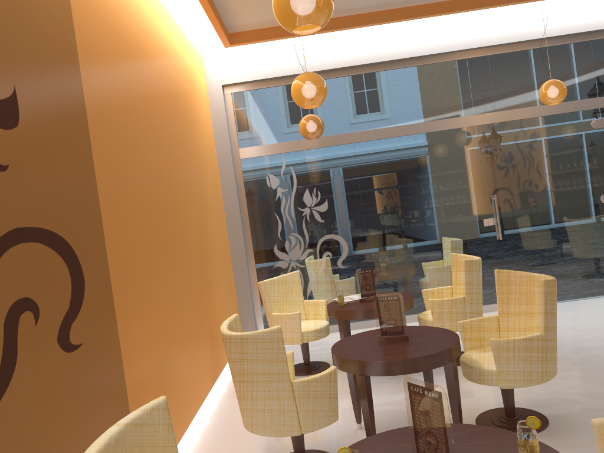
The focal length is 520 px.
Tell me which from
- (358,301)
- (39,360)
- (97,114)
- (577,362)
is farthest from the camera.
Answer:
(358,301)

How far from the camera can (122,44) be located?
3795 mm

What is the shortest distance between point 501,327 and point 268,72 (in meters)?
4.56

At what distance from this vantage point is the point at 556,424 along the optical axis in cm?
351

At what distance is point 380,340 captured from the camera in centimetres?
364

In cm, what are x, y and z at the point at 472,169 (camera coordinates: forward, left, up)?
(699, -228, 76)

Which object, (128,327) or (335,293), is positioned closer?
(128,327)

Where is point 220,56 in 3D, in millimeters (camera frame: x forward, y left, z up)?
(6964, 1080, 2265)

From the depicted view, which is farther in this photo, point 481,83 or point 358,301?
point 481,83

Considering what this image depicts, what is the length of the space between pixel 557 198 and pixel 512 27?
233 cm

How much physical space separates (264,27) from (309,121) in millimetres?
1472

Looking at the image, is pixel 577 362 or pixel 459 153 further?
pixel 459 153

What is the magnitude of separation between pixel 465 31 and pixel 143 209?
5.14 m

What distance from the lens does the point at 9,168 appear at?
2155 mm

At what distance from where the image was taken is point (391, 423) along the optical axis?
389 cm

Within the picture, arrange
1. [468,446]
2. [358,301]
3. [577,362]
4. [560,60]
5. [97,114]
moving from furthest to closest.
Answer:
[560,60] > [358,301] > [577,362] > [97,114] > [468,446]

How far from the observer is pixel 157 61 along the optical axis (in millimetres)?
4664

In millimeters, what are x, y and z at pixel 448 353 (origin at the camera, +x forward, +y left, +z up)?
(3263, -914, -793)

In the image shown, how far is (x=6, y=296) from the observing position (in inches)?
79.3

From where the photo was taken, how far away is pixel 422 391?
5.80ft

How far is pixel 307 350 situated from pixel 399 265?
2115mm

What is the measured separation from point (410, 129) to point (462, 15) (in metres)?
1.55

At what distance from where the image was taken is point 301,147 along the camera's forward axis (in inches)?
277
